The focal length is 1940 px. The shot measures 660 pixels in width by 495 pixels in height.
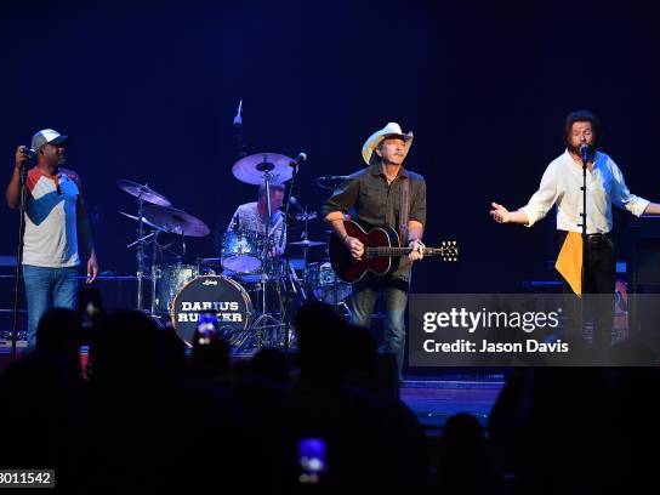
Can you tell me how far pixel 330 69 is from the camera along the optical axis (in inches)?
1058

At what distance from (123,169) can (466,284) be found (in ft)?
19.4

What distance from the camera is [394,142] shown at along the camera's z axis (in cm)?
1831

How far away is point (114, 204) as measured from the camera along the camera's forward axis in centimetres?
2893

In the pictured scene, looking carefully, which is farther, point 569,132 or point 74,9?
point 74,9

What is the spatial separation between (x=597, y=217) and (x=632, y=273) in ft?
2.67

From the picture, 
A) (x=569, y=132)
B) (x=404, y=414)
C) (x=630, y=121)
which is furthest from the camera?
(x=630, y=121)

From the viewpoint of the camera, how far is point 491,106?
83.5ft

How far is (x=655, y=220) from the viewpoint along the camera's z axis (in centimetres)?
1725

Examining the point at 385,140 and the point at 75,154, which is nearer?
the point at 385,140

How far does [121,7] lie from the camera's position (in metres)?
27.6

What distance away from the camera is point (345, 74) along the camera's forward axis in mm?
26734

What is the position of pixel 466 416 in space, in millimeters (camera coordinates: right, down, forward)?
(529, 656, 7512)

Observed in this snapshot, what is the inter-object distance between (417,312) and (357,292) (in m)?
3.06

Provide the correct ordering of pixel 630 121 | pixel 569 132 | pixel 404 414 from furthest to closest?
1. pixel 630 121
2. pixel 569 132
3. pixel 404 414

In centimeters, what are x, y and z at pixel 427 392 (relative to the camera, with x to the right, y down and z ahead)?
(95, 141, 1885)

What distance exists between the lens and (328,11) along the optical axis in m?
26.6

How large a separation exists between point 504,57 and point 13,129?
24.6ft

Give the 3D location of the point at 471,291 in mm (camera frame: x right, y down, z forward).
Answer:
(1880, 589, 25770)

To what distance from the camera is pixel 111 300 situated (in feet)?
89.3

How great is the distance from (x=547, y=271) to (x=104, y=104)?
25.7ft

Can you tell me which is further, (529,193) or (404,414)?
(529,193)

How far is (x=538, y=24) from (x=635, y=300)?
8.22 m
